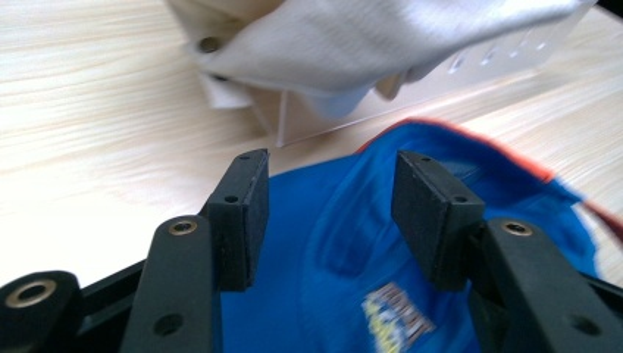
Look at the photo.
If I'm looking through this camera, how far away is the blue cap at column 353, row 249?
146 millimetres.
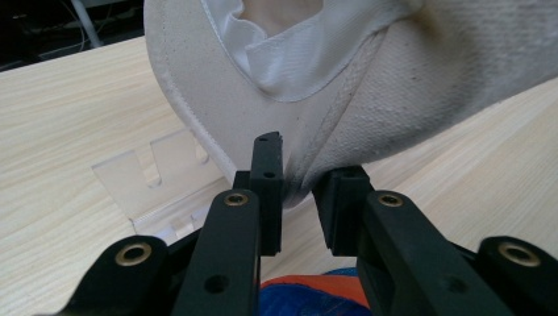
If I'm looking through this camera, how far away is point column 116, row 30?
1586 millimetres.
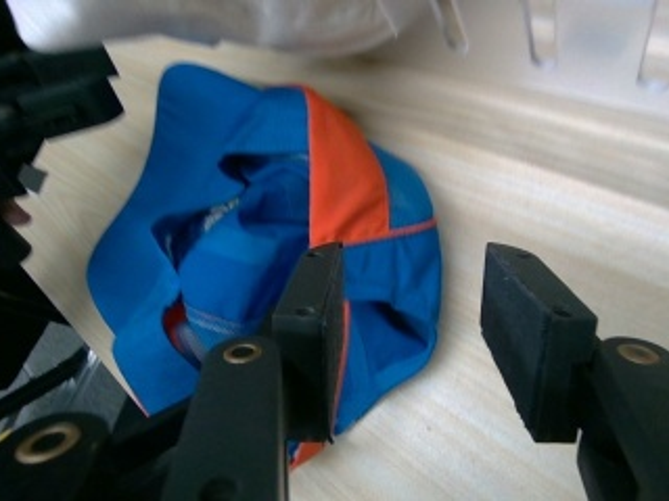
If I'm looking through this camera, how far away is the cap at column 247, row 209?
214 millimetres.
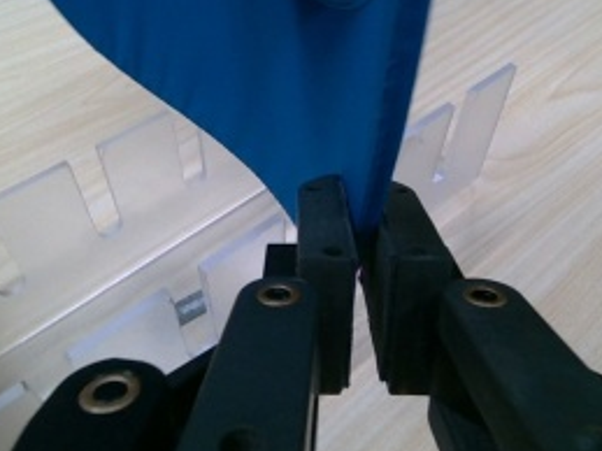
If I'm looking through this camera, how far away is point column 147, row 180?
194 millimetres.
